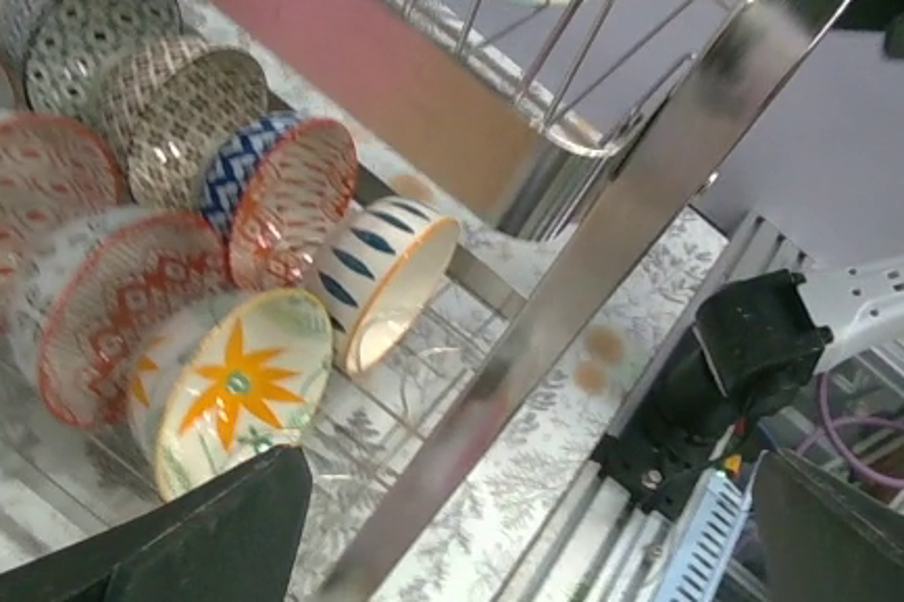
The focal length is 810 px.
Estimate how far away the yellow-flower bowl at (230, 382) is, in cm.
41.8
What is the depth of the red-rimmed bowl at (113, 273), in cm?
36.7
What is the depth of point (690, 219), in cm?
82.3
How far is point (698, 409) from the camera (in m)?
0.61
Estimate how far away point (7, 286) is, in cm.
40.4
